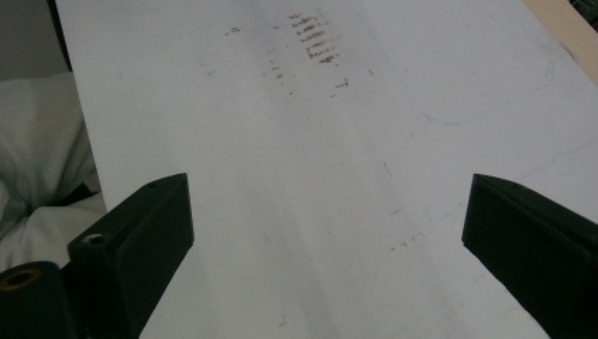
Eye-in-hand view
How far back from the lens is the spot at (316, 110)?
29.7 cm
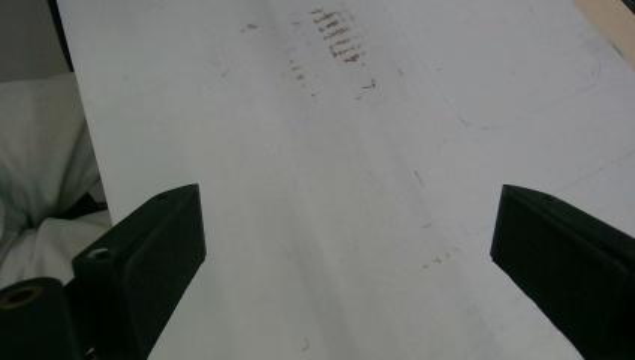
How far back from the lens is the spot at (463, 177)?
27.4 cm
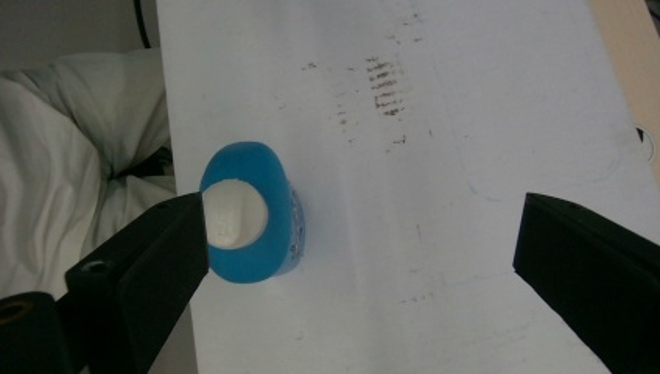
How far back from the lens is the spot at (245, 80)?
37.2 cm
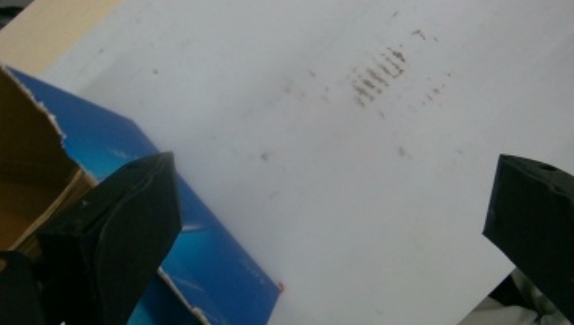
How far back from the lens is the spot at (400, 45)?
36.3 cm
